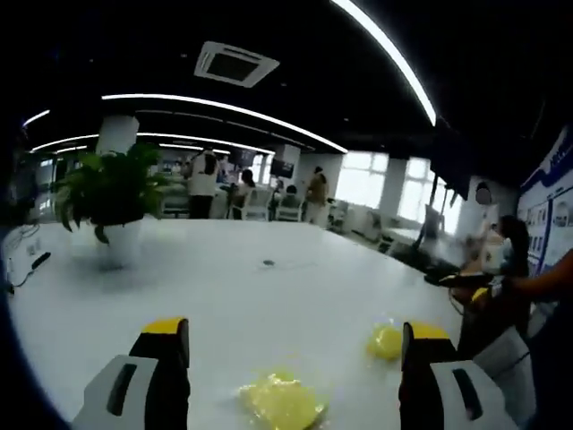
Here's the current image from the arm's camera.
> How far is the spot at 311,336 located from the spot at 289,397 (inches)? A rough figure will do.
Roughly 7 inches.
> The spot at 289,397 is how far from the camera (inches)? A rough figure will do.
Roughly 6 inches.
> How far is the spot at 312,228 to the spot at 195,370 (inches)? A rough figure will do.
Roughly 45 inches.
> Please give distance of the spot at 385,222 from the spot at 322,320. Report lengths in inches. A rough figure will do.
Roughly 186 inches.
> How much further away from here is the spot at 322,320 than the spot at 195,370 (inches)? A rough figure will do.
Roughly 7 inches.
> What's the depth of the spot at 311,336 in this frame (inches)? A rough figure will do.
Roughly 13 inches.
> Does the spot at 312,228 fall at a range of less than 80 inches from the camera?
Yes.
